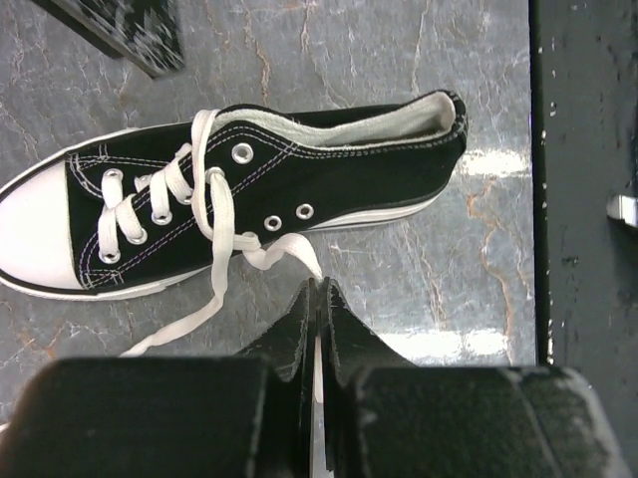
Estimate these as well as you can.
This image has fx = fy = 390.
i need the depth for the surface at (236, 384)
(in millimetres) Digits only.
32
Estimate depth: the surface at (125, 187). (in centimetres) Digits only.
19.8
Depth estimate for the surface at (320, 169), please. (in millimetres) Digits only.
189
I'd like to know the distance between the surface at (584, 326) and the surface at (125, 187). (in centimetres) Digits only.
27.7
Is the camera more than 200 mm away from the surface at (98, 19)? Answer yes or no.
no
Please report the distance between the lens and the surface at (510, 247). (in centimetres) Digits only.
24.0
